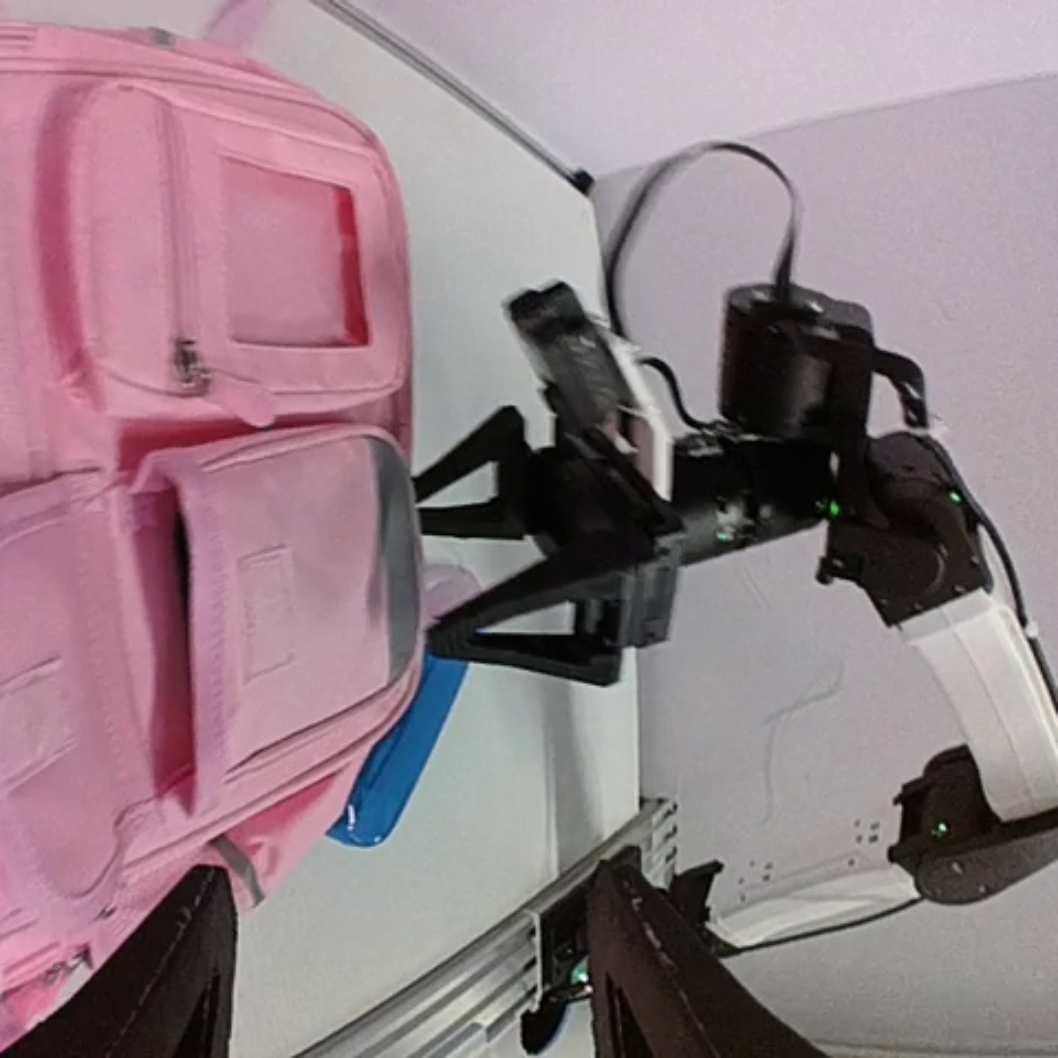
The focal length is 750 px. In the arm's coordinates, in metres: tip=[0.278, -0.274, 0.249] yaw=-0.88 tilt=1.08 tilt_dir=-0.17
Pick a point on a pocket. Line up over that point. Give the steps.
Pocket: pixel (236, 285)
Spot straight below the gripper: (15, 763)
Gap right in the picture ~ 0.065 m
Gap up in the picture ~ 0.152 m
Picture right, in the arm's axes = (cos(yaw), sin(yaw)) = (cos(-0.88), sin(-0.88)) = (0.637, -0.771)
Picture up, in the arm's axes = (-sin(yaw), cos(yaw)) = (0.771, 0.637)
Move = gap right * picture right + gap up * picture up = 0.065 * (0.637, -0.771) + 0.152 * (0.771, 0.637) = (0.159, 0.047) m
New position = tip + move = (0.278, -0.274) + (0.159, 0.047) = (0.437, -0.227) m
Distance to move = sqrt(0.159**2 + 0.047**2) = 0.166 m
Lined up already (within 0.02 m)? 0.166 >= 0.02, so no
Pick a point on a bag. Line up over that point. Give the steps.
Bag: pixel (80, 644)
Spot straight below the gripper: (15, 763)
Gap right in the picture ~ 0.023 m
Gap up in the picture ~ 0.032 m
Picture right, in the arm's axes = (cos(yaw), sin(yaw)) = (cos(-0.88), sin(-0.88)) = (0.637, -0.771)
Picture up, in the arm's axes = (-sin(yaw), cos(yaw)) = (0.771, 0.637)
Move = gap right * picture right + gap up * picture up = 0.023 * (0.637, -0.771) + 0.032 * (0.771, 0.637) = (0.039, 0.003) m
New position = tip + move = (0.278, -0.274) + (0.039, 0.003) = (0.317, -0.271) m
Distance to move = sqrt(0.039**2 + 0.003**2) = 0.039 m
Lined up already (within 0.02 m)? 0.039 >= 0.02, so no
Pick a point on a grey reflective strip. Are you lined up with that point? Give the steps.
Grey reflective strip: pixel (400, 549)
Spot straight below the gripper: (15, 763)
Gap right in the picture ~ 0.164 m
Gap up in the picture ~ 0.073 m
Picture right, in the arm's axes = (cos(yaw), sin(yaw)) = (cos(-0.88), sin(-0.88)) = (0.637, -0.771)
Picture up, in the arm's axes = (-sin(yaw), cos(yaw)) = (0.771, 0.637)
Move = gap right * picture right + gap up * picture up = 0.164 * (0.637, -0.771) + 0.073 * (0.771, 0.637) = (0.161, -0.080) m
New position = tip + move = (0.278, -0.274) + (0.161, -0.080) = (0.439, -0.354) m
Distance to move = sqrt(0.161**2 + (-0.080)**2) = 0.180 m
Lined up (within 0.02 m)? 0.180 >= 0.02, so no
